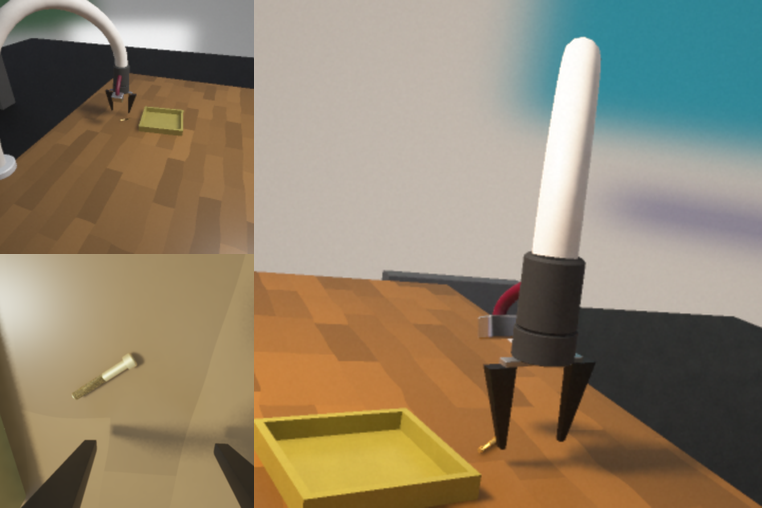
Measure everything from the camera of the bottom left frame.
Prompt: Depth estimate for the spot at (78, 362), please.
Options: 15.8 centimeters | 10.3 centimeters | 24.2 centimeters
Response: 10.3 centimeters

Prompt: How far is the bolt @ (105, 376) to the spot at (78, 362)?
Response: 1.7 centimeters

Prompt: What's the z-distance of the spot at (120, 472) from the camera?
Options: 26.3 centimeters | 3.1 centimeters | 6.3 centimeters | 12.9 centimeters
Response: 12.9 centimeters

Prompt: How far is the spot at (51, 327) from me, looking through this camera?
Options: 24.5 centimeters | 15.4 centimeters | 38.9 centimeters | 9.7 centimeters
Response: 9.7 centimeters

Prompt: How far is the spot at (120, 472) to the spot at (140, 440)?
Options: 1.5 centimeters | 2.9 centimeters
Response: 2.9 centimeters

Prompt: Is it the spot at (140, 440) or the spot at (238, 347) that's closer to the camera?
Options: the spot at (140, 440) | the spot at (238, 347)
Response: the spot at (238, 347)

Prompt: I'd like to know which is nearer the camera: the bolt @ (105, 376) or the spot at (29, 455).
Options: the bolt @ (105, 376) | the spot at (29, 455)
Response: the bolt @ (105, 376)

